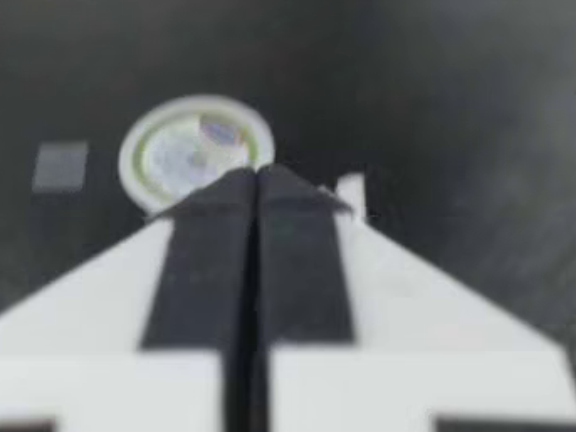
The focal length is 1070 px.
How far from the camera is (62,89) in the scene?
1.409 feet

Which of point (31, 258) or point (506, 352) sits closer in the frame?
point (506, 352)

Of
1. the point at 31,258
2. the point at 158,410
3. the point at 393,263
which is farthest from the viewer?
the point at 31,258

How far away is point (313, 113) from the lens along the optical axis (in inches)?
16.35

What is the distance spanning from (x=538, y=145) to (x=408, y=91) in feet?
0.179

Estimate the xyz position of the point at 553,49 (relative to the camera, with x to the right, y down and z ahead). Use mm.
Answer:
(106, -67, 434)

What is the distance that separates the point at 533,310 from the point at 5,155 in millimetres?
203

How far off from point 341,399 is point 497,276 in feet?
0.996

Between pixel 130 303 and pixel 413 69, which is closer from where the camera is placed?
pixel 130 303

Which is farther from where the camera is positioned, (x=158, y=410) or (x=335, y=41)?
(x=335, y=41)

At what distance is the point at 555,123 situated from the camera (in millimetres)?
408

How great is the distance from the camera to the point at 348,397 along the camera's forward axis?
2.67 inches

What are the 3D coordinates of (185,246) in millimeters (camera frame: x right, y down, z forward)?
(-9, 3, 93)

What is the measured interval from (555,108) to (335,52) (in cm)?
9.0

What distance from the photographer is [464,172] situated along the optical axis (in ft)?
1.294

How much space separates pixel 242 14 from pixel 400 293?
1.259ft

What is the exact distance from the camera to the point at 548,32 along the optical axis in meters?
0.440

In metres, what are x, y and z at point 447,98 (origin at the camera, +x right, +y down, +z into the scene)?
(0.062, -0.046, 0.419)

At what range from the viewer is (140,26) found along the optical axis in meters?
0.452

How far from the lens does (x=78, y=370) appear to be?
0.070 m

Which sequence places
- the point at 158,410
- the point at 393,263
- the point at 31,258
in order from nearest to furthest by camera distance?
the point at 158,410 < the point at 393,263 < the point at 31,258

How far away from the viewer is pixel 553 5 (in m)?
0.450
